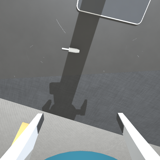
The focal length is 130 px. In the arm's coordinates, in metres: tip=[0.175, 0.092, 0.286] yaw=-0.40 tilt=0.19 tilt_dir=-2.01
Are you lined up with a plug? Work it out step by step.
Plug: at (72, 50)
Spot straight below the gripper: (80, 59)
Gap right in the image ≈ -0.022 m
Gap up in the image ≈ 0.029 m
Image right, in the arm's axes = (cos(yaw), sin(yaw)) = (cos(-0.40), sin(-0.40)) = (0.921, -0.389)
Image up, in the arm's axes = (-sin(yaw), cos(yaw)) = (0.389, 0.921)
Move = gap right × image right + gap up × image up = -0.022 × (0.921, -0.389) + 0.029 × (0.389, 0.921) = (-0.009, 0.035) m
New position = tip + move = (0.175, 0.092) + (-0.009, 0.035) = (0.166, 0.127) m
Length of the move = √((-0.009)² + 0.035²) = 0.036 m
Lined up (within 0.02 m)? 0.036 ≥ 0.02, so no
